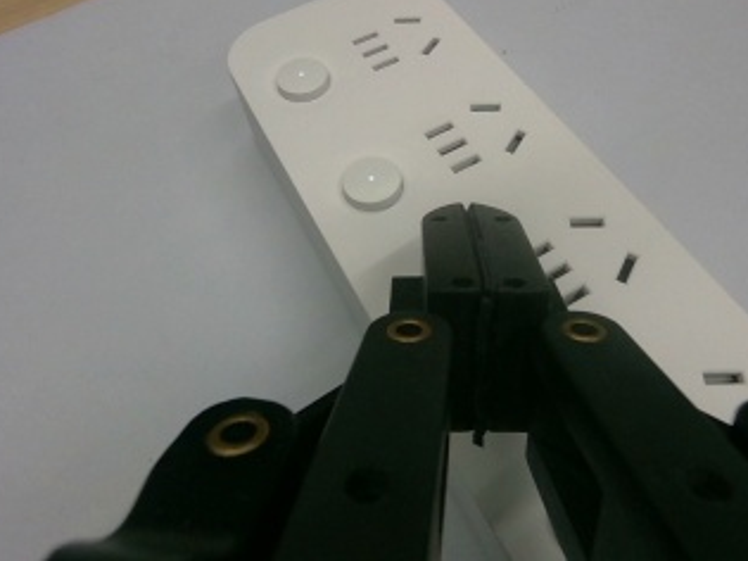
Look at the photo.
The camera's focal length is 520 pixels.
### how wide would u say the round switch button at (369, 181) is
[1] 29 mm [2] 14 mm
2

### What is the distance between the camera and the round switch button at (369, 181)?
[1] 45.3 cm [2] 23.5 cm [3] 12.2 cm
3

